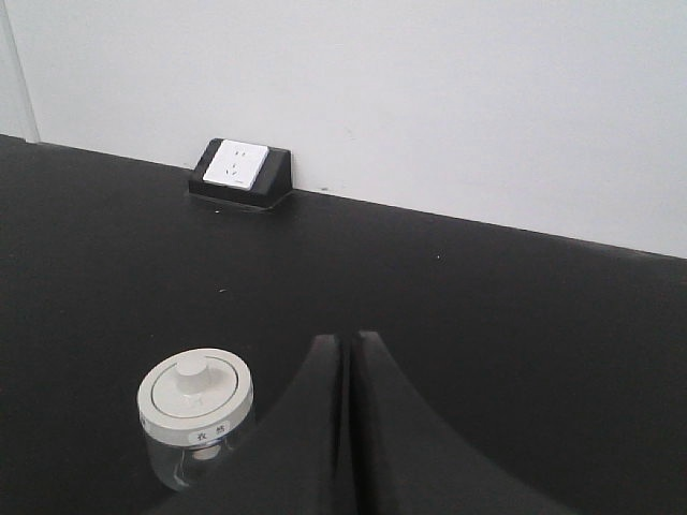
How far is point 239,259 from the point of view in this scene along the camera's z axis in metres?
0.697

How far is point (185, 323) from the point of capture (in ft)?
1.902

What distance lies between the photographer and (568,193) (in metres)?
0.737

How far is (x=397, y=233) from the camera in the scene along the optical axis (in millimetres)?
763

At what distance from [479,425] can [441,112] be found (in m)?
0.444

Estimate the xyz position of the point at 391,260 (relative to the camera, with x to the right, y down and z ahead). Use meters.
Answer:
(0.059, 0.030, 0.699)

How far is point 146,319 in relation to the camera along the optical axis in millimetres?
584

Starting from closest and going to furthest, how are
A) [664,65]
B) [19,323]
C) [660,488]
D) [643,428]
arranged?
1. [660,488]
2. [643,428]
3. [19,323]
4. [664,65]

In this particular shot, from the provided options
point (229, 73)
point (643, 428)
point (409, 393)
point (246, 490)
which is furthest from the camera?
point (229, 73)

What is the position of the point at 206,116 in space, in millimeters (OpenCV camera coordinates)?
(-237, -205, 901)

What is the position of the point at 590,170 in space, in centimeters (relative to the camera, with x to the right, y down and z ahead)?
(32.5, -9.0, 71.1)

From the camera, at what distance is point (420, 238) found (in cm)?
75.1

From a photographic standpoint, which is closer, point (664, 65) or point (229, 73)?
point (664, 65)

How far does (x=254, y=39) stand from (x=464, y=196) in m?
0.393

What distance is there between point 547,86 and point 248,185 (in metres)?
0.450

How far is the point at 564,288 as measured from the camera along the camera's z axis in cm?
64.9

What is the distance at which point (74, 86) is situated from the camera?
976 mm

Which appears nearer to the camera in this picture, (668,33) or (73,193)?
(668,33)

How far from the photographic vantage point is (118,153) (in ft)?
3.322

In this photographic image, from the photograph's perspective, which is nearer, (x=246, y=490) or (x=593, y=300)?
(x=246, y=490)

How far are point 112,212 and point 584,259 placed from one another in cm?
68.0

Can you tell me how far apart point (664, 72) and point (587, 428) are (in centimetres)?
42.8

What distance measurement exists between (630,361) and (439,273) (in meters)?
0.229
